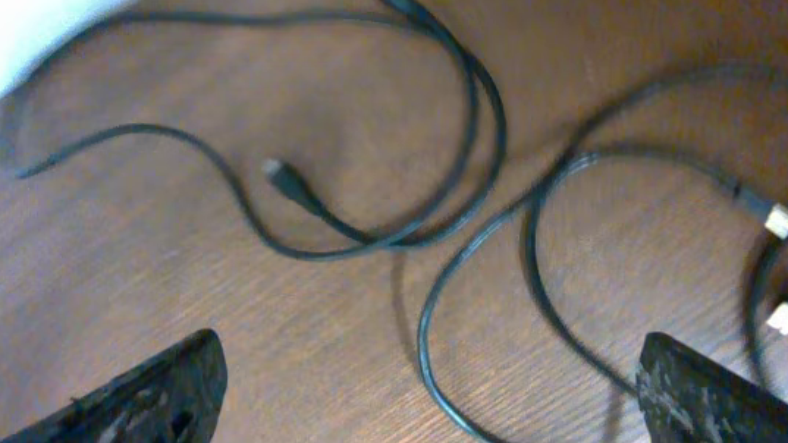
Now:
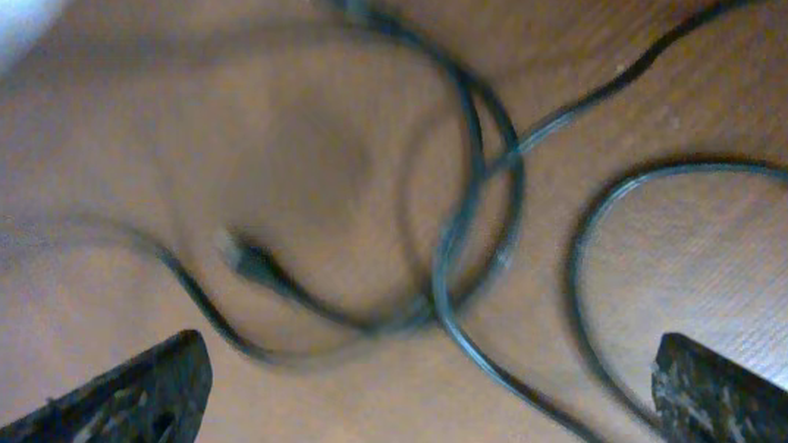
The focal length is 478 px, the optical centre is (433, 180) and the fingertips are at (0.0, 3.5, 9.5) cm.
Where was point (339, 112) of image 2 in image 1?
[371, 81]
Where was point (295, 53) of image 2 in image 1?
[342, 34]
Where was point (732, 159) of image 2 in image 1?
[663, 149]
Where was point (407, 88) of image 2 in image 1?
[425, 68]
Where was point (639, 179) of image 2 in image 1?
[592, 156]
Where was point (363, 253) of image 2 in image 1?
[375, 186]
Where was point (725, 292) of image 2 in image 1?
[647, 249]
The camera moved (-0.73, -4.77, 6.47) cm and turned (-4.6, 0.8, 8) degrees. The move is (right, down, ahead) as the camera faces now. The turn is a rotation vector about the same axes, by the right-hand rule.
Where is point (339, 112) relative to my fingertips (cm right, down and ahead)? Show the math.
In image 1: (371, 81)
Lens distortion: small
With the camera's turn undone = (371, 81) rotated by (4.6, -0.8, -8) degrees = (347, 50)
Parallax in y = 50 - 112 = -62 px
Pixels from centre = 50 - 180 = -130 px
Depth = (focal length * move down - pixels from centre * move ahead) / parallax = (478 * (-4.77) - (-130) * 6.47) / (-62) = (-2280.06 - (-841.1)) / (-62) = -1438.96 / (-62) = 23.2 cm
Right of the camera = (x - centre x) * depth / focal length = (339 - 433) * 23.2 / 478 = -4.6 cm
Down from the camera = (y - centre y) * depth / focal length = (112 - 180) * 23.2 / 478 = -3.3 cm
From the fingertips = (right, down, depth) - fingertips = (-4.6, -3.3, 23.2) - (0.0, 3.5, 9.5) = (-4.6, -6.8, 13.7) cm
Would closing now pinch that exact spot? no
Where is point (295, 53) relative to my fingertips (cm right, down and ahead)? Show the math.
In image 1: (342, 34)
Lens distortion: small
With the camera's turn undone = (342, 34) rotated by (4.6, -0.8, -8) degrees = (310, 6)
Parallax in y = 6 - 53 = -47 px
Pixels from centre = 6 - 180 = -174 px
Depth = (focal length * move down - pixels from centre * move ahead) / parallax = (478 * (-4.77) - (-174) * 6.47) / (-47) = (-2280.06 - (-1125.78)) / (-47) = -1154.28 / (-47) = 24.6 cm
Right of the camera = (x - centre x) * depth / focal length = (295 - 433) * 24.6 / 478 = -7.1 cm
Down from the camera = (y - centre y) * depth / focal length = (53 - 180) * 24.6 / 478 = -6.5 cm
From the fingertips = (right, down, depth) - fingertips = (-7.1, -6.5, 24.6) - (0.0, 3.5, 9.5) = (-7.1, -10.0, 15.1) cm
Would closing now pinch that exact spot? no
